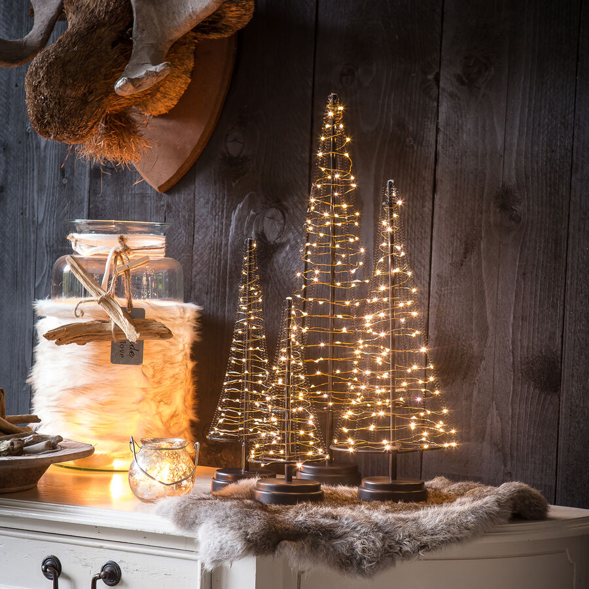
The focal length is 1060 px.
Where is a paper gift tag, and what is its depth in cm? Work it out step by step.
Pixel: (128, 347)
Edge pixels: (123, 363), (141, 308)
Apparent span = √((141 - 123)² + (363 - 308)²) = 58 px
Real span ≈ 8.5 cm
Depth = focal length · real span / apparent span = 1060 · 8.5 / 58 = 155.3 cm
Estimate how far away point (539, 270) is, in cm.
153.0
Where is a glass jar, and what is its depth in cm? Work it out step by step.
Pixel: (98, 258)
Edge pixels: (59, 258), (180, 266)
Apparent span = √((180 - 59)² + (266 - 258)²) = 121 px
Real span ≈ 18.6 cm
Depth = focal length · real span / apparent span = 1060 · 18.6 / 121 = 162.9 cm
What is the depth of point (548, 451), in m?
1.517
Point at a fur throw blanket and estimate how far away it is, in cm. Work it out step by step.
Pixel: (346, 523)
Edge pixels: (160, 513), (545, 513)
Apparent span = 545 - 160 = 385 px
Real span ≈ 46.7 cm
Depth = focal length · real span / apparent span = 1060 · 46.7 / 385 = 128.6 cm
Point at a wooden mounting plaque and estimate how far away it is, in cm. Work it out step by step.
Pixel: (190, 117)
Edge pixels: (153, 186), (234, 35)
Apparent span = √((234 - 153)² + (186 - 35)²) = 171 px
Real span ≈ 27.6 cm
Depth = focal length · real span / apparent span = 1060 · 27.6 / 171 = 171.1 cm
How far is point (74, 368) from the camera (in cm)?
157.2
